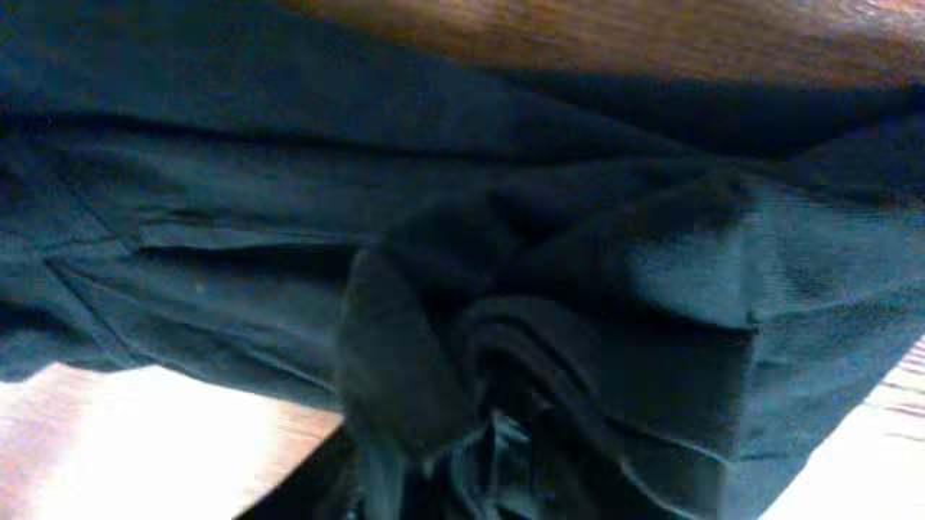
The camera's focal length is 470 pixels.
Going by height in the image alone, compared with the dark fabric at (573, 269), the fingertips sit lower.
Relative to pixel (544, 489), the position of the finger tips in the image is higher.
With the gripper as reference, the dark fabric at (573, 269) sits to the right.
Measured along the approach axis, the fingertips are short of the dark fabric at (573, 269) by 2 centimeters.
